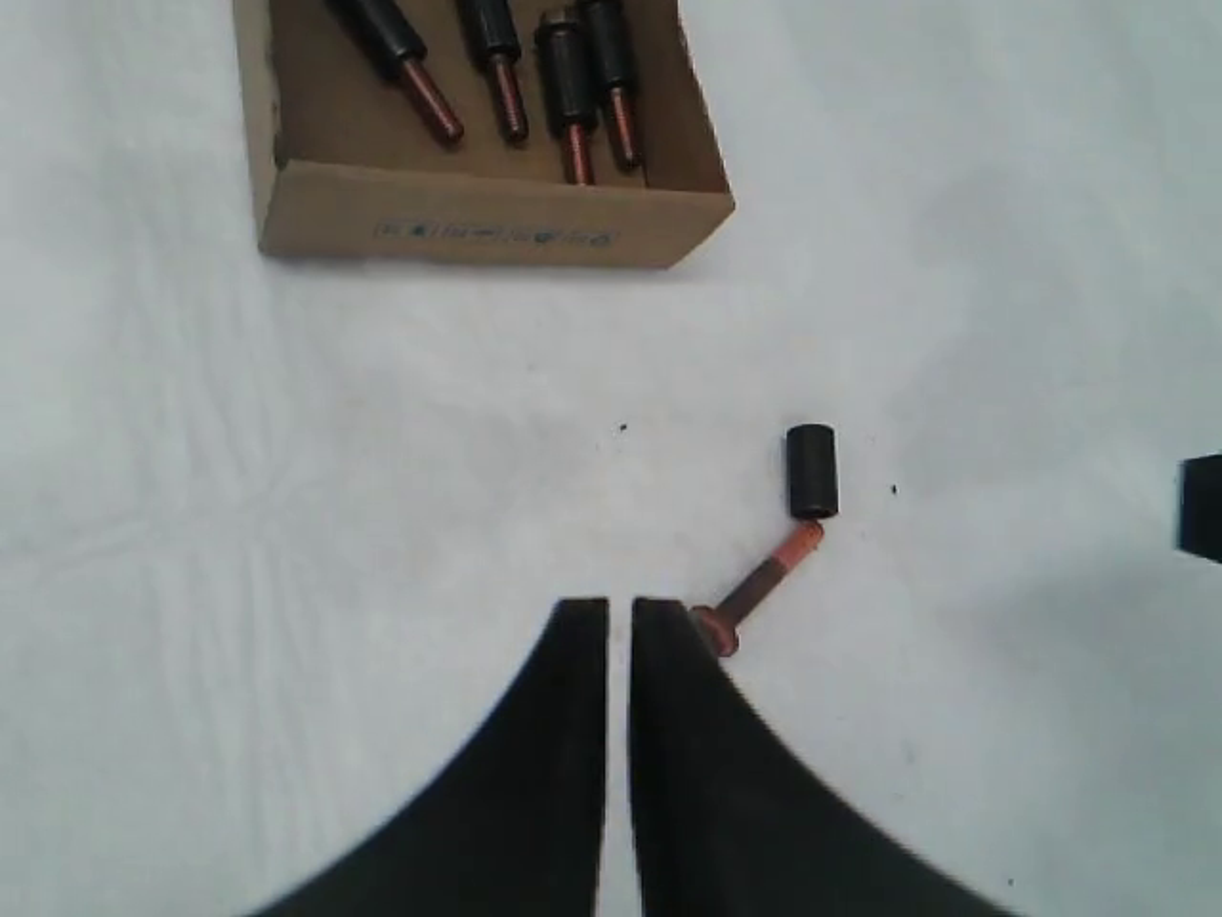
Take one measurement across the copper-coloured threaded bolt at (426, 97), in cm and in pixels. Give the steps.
Physical span ≈ 3.4 cm
Edges: (403, 61), (456, 142)
Span in pixels = √((456 - 403)² + (142 - 61)²) = 97 px
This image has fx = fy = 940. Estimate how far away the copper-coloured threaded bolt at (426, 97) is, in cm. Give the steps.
Depth = focal length × physical span / span in pixels = 940 × 3.4 / 97 = 32.9 cm
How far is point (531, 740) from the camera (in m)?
0.082
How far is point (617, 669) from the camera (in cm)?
31.4
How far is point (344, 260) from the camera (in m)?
0.323
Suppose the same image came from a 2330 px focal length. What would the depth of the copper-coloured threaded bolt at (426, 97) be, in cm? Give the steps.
Depth = focal length × physical span / span in pixels = 2330 × 3.4 / 97 = 81.7 cm
